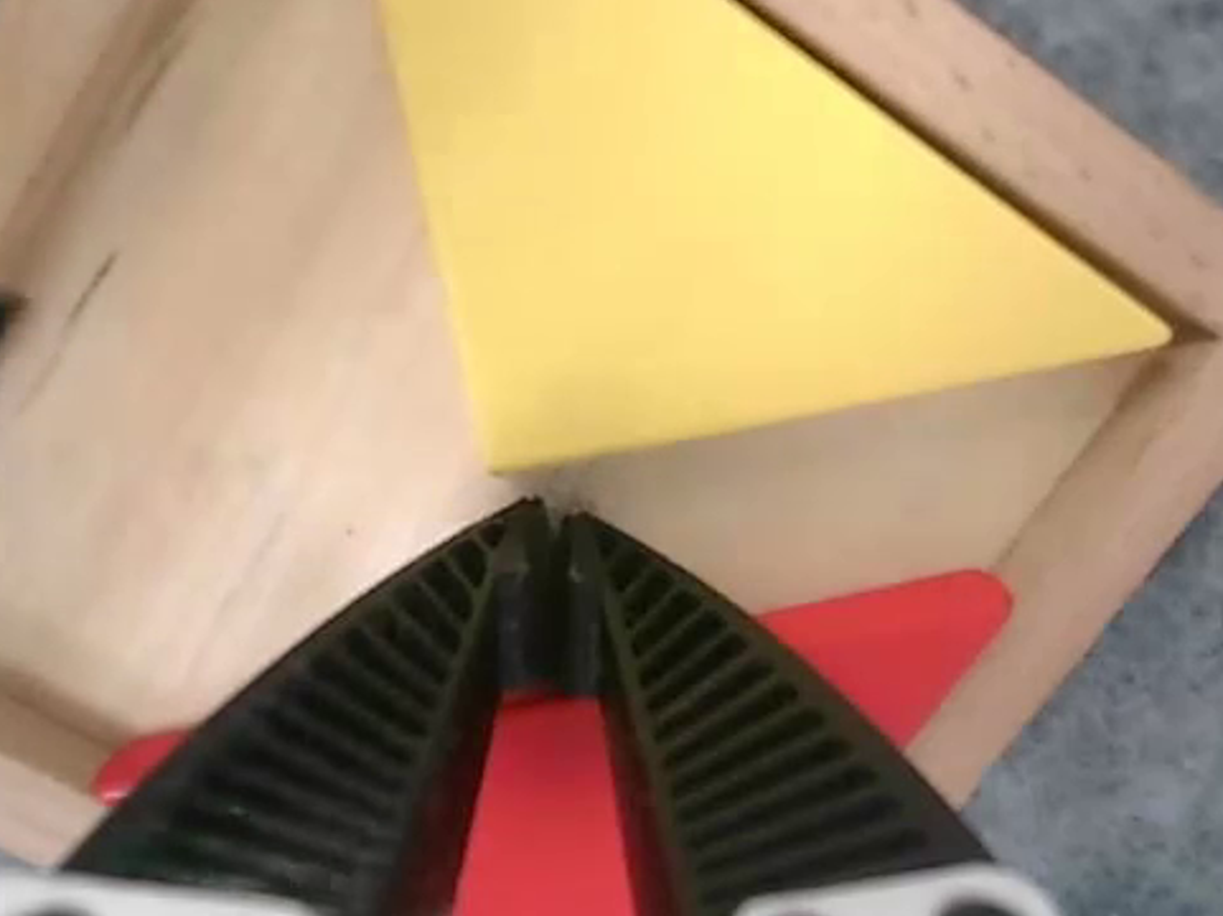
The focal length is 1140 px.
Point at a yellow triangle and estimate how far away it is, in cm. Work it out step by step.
Position in the image: (692, 242)
Edge pixels: (474, 406), (761, 24)
Apparent span = sqrt((761 - 474)^2 + (406 - 24)^2) = 478 px
Physical span ≈ 4.6 cm
Distance from the camera = focal length * physical span / apparent span = 1140 * 4.6 / 478 = 11.0 cm
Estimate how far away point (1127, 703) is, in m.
0.133
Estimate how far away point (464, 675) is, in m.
0.099
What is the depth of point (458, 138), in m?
0.108
